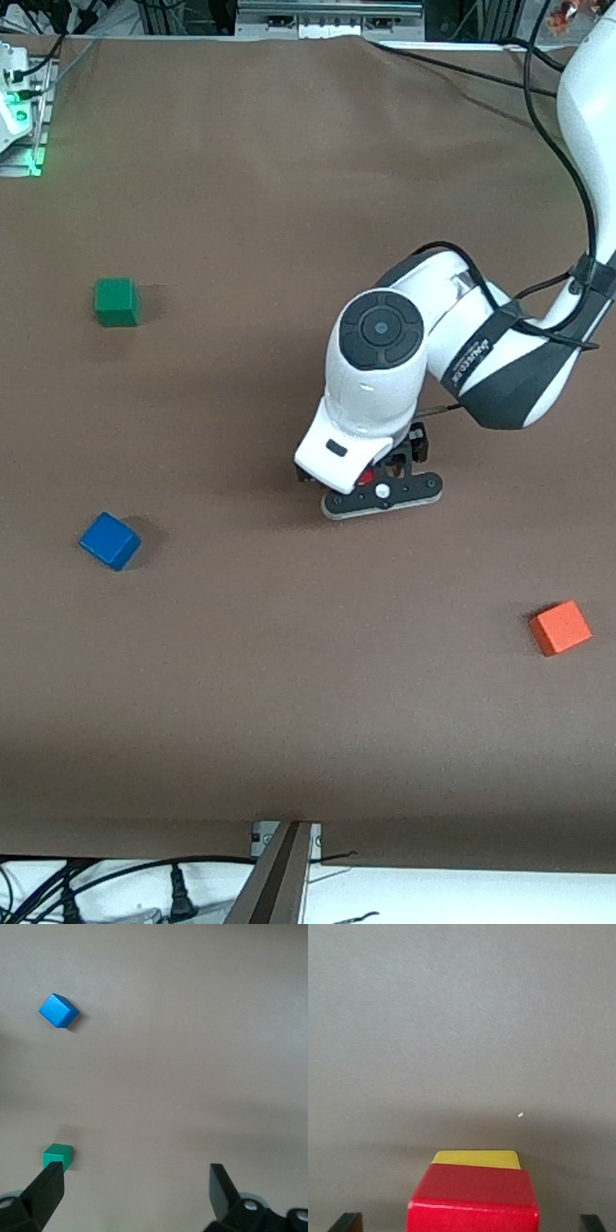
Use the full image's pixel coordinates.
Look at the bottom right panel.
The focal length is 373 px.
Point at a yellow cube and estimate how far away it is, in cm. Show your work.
Pixel: (475, 1159)
Edge pixels: (433, 1159), (518, 1159)
Size in pixels = 518 - 433 = 85 px
True size ≈ 4.9 cm
Depth = focal length * true size / size in pixels = 373 * 4.9 / 85 = 21.5 cm
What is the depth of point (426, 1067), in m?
0.232
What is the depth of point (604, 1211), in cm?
23.9
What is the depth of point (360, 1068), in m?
0.231
